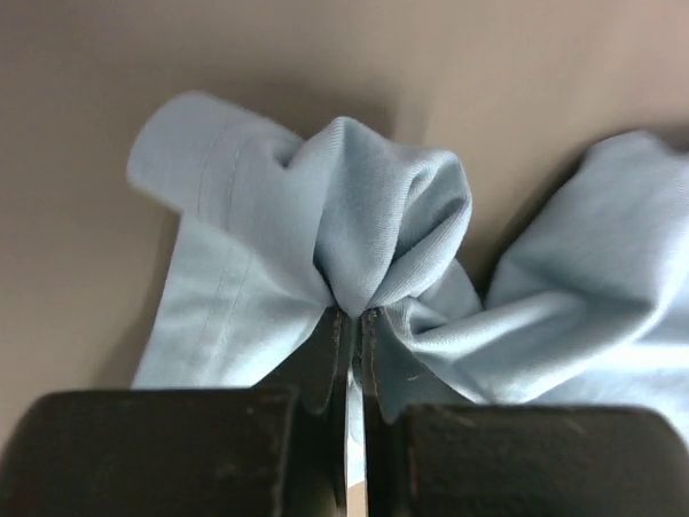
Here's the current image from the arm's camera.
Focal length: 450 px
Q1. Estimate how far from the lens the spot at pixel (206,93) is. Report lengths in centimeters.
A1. 12.6

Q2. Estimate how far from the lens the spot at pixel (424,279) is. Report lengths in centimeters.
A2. 14.1

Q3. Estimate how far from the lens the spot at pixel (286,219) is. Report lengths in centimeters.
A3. 12.7

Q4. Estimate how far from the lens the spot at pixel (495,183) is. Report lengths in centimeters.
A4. 18.0

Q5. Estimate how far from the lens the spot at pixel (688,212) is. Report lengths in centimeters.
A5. 16.5

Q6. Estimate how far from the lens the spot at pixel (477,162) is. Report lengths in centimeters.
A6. 17.1

